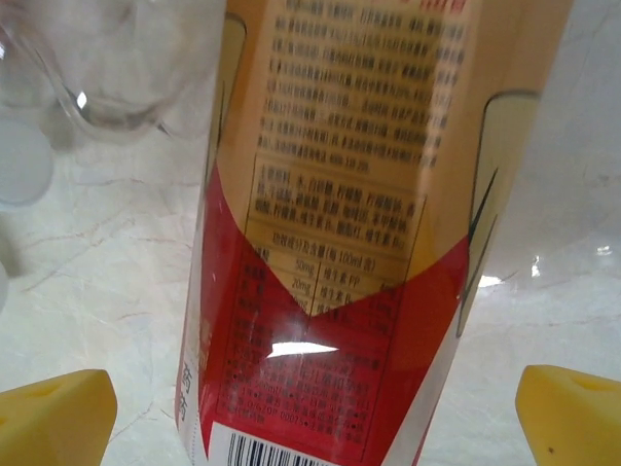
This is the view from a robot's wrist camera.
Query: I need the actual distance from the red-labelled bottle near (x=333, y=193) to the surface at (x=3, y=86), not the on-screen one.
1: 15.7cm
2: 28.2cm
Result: 1: 15.7cm
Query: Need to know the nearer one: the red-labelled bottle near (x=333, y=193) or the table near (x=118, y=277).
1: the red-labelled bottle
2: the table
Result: 1: the red-labelled bottle
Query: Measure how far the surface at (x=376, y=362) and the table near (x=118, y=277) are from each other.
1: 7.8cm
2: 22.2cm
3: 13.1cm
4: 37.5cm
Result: 3: 13.1cm
